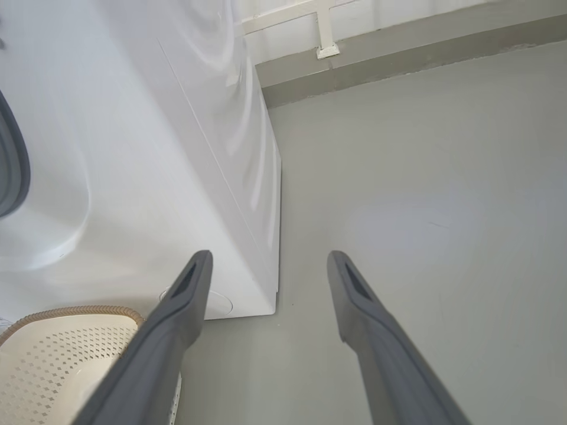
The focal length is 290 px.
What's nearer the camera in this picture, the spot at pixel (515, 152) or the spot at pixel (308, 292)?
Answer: spot at pixel (308, 292)
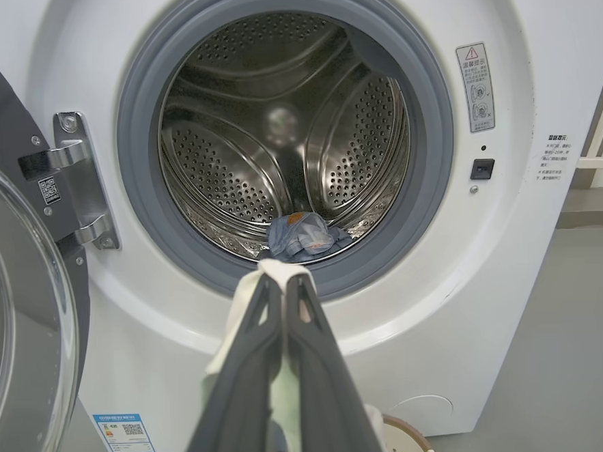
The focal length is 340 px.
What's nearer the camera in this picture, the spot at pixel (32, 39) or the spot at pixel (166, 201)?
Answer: spot at pixel (32, 39)
